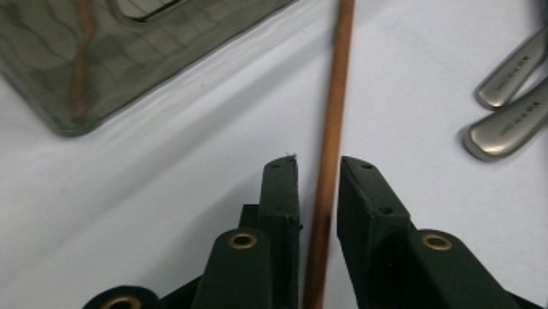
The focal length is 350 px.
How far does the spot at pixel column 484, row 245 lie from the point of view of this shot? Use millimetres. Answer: Estimated at 119 mm.
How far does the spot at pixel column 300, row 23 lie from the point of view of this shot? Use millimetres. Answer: Estimated at 169 mm.
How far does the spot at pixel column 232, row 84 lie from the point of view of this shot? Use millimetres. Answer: Estimated at 147 mm.
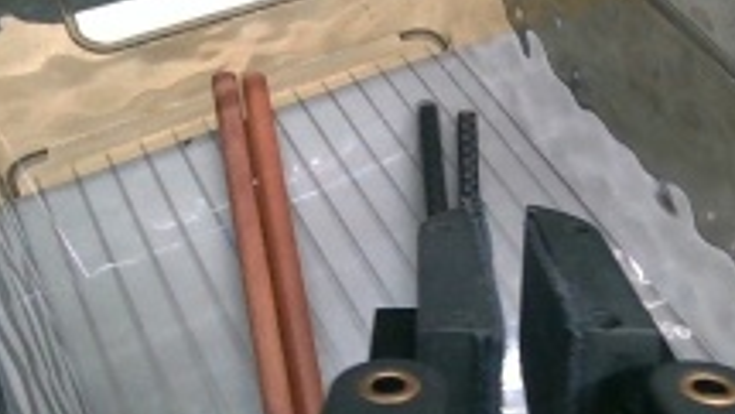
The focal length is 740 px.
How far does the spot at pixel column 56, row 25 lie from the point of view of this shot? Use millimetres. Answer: Estimated at 202 mm.
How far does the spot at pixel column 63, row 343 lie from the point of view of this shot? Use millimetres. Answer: Estimated at 195 mm.
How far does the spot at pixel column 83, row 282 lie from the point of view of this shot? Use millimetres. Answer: Estimated at 205 mm.
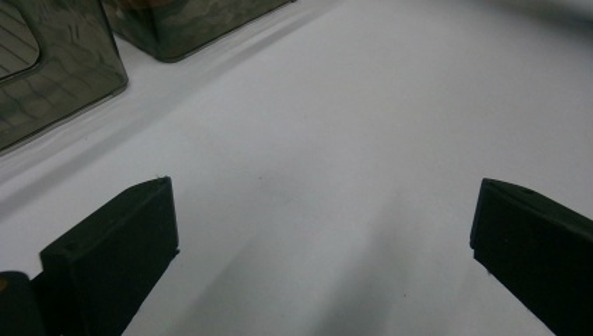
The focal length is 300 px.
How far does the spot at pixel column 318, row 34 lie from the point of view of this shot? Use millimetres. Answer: Estimated at 241 mm.
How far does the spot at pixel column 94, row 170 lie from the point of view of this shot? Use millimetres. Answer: Estimated at 140 mm.
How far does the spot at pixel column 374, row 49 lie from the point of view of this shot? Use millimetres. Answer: Estimated at 238 mm.
